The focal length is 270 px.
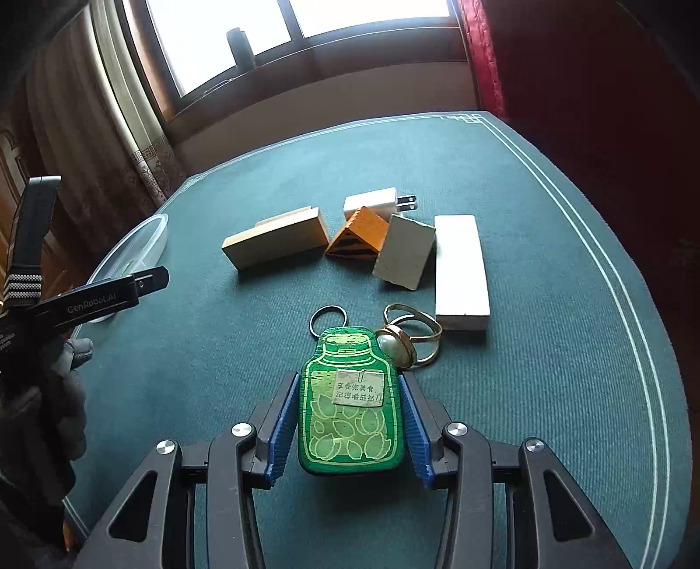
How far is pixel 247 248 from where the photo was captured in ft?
0.697

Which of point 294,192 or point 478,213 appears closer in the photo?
point 478,213

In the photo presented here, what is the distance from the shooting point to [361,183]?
275mm

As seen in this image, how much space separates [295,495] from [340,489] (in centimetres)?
2.4

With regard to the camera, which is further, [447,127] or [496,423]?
[447,127]

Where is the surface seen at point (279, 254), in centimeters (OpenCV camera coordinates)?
(-6.1, -4.5, 22.1)

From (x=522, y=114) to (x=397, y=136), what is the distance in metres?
0.282

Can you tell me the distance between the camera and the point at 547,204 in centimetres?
18.7

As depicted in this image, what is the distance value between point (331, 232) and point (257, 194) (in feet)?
0.609

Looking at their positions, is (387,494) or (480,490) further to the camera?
(387,494)

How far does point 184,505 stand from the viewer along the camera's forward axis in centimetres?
5.1

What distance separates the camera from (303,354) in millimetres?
157

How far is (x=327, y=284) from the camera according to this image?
7.40 inches

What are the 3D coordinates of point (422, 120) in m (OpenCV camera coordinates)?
(0.131, -0.345, 0.397)

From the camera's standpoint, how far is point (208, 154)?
0.750 meters

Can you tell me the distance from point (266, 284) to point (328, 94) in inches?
27.34

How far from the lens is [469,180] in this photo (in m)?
0.233

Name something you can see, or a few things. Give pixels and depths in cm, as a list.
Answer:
- white charger [372,201]: 20.1 cm
- long wooden block [276,243]: 21.1 cm
- green bottle-shaped keychain tag [349,403]: 10.2 cm
- orange wedge [357,239]: 18.0 cm
- white bar [460,269]: 14.7 cm
- grey wedge [405,256]: 16.2 cm
